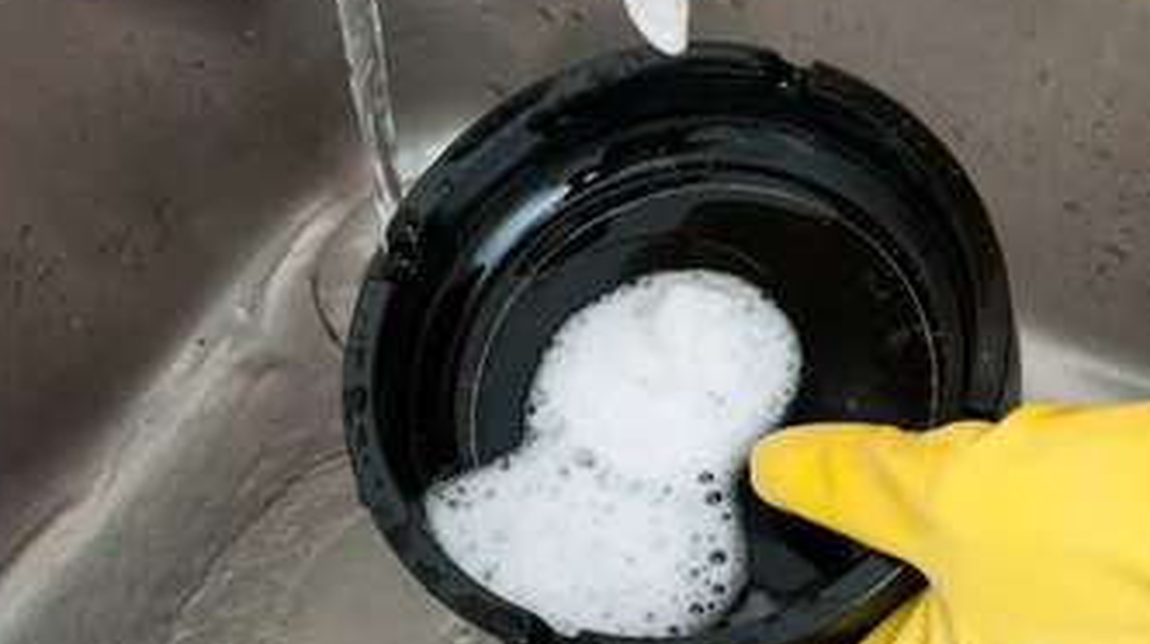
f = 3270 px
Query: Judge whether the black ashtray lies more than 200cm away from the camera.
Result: No
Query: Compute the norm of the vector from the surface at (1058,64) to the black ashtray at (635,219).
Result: Approx. 15.0cm
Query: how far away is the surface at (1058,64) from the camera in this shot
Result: Approx. 97.7cm
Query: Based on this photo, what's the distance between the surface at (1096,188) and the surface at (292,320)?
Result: Approx. 25.4cm
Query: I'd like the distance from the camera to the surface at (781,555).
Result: Approx. 85.5cm
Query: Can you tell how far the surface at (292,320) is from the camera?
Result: Approx. 102.2cm
